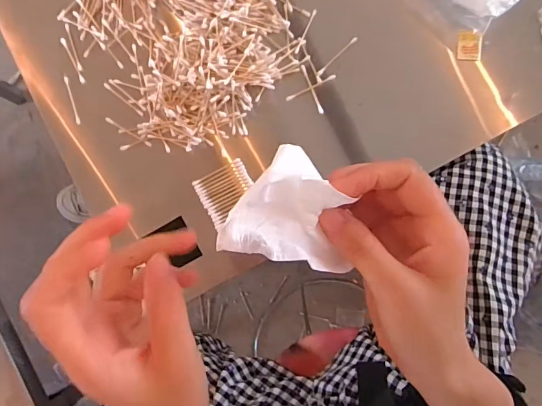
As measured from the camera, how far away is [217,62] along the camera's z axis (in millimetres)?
533

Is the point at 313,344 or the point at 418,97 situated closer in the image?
the point at 313,344

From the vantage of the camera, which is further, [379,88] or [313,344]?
[379,88]

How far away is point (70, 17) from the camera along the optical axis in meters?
0.58

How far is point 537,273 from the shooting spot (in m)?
0.97

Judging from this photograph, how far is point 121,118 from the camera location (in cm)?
56.7

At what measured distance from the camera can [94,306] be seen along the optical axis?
0.738 feet

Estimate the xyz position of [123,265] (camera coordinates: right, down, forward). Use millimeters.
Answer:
(-84, 35, 232)

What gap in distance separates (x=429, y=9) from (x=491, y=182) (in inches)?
10.34

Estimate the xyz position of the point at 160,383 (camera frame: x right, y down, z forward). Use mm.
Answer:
(-56, 91, 207)

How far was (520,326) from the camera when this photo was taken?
0.97 metres

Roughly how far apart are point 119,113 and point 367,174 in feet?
1.49

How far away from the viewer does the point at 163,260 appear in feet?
0.74

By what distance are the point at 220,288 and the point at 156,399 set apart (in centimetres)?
84.2

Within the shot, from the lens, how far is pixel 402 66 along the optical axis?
0.69m

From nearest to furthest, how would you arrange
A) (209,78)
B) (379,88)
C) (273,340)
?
1. (209,78)
2. (379,88)
3. (273,340)

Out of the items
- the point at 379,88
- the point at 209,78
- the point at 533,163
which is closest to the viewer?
the point at 209,78

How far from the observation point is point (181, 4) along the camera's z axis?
1.862ft

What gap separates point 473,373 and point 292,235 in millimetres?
138

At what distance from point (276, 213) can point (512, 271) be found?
428 millimetres

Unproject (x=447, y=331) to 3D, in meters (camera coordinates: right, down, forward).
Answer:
(0.095, 0.069, 0.221)

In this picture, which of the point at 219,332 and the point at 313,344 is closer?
the point at 313,344
